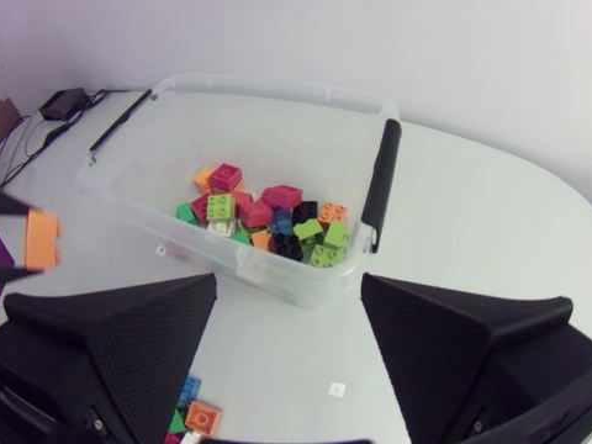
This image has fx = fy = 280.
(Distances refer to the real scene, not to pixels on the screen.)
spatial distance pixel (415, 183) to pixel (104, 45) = 84.4 cm.
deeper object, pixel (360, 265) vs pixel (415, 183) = Pixel (415, 183).
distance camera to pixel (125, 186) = 28.1 cm.
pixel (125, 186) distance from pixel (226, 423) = 29.3 cm.
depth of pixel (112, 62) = 57.6 cm.
